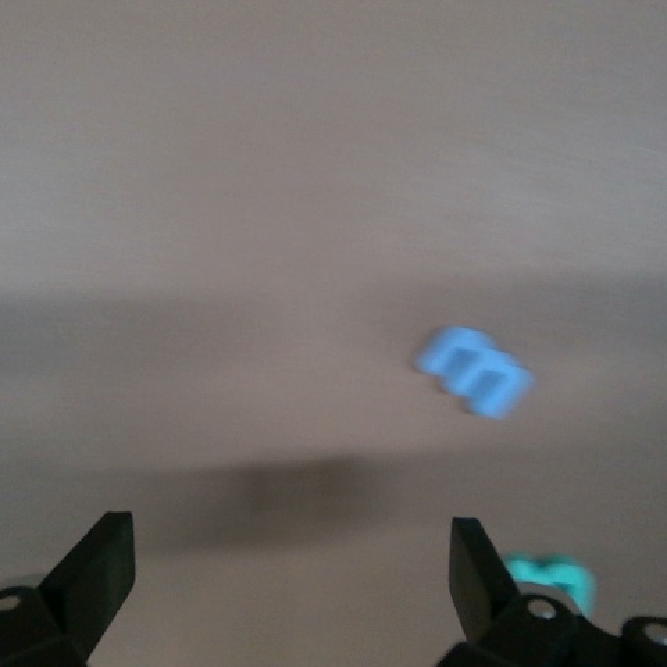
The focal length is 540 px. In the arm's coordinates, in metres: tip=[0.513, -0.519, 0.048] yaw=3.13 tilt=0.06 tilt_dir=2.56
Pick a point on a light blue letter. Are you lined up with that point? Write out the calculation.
Light blue letter: at (477, 370)
Spot straight below the gripper: (294, 476)
Error right in the image ≈ 0.072 m
Error up in the image ≈ 0.043 m
Image right, in the arm's axes = (cos(yaw), sin(yaw)) = (cos(3.13), sin(3.13)) = (-1.000, 0.012)
Image up, in the arm's axes = (-sin(yaw), cos(yaw)) = (-0.012, -1.000)
Move = error right × image right + error up × image up = 0.072 × (-1.000, 0.012) + 0.043 × (-0.012, -1.000) = (-0.073, -0.042) m
Target = tip + move = (0.513, -0.519) + (-0.073, -0.042) = (0.440, -0.561) m
Length of the move = √((-0.073)² + (-0.042)²) = 0.084 m
Lined up (within 0.02 m)? 0.084 ≥ 0.02, so no
